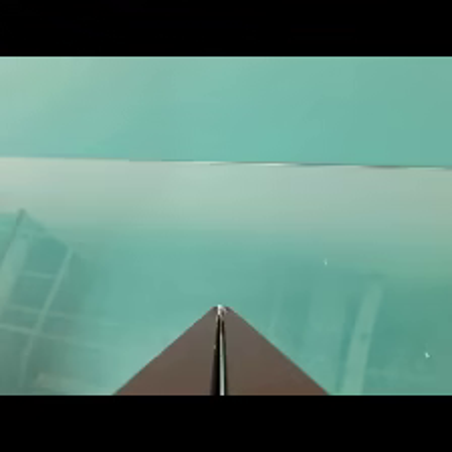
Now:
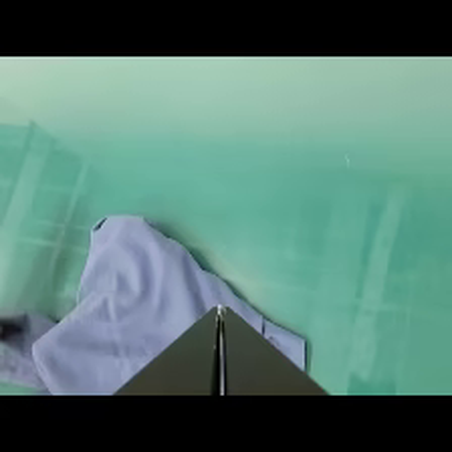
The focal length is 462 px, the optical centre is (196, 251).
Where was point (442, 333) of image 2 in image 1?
out of view
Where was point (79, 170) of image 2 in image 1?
[63, 259]
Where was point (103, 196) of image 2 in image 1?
[85, 286]
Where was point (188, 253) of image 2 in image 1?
hidden
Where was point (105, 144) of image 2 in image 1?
[90, 237]
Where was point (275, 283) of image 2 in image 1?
hidden
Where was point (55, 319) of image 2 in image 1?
hidden
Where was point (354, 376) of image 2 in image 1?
out of view
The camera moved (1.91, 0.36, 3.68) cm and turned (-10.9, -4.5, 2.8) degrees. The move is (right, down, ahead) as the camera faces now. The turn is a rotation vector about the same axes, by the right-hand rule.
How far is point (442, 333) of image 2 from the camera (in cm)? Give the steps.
In image 1: out of view, so can't triangulate
Depth ≈ 45.3 cm
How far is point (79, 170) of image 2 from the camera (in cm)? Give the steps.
In image 1: (63, 259)
Lens distortion: small
With the camera's turn undone = (63, 259) rotated by (10.9, 4.5, -2.8) degrees = (98, 177)
Parallax in x = 98 − 79 = 19 px
Pixels from centre = 98 − 196 = -98 px
Depth = (focal length × move right − pixels from centre × move ahead) / parallax = (462 × 1.91 − (-98) × 3.68) / 19 = (882.42 − (-360.64)) / 19 = 1243.06 / 19 = 65.4 cm
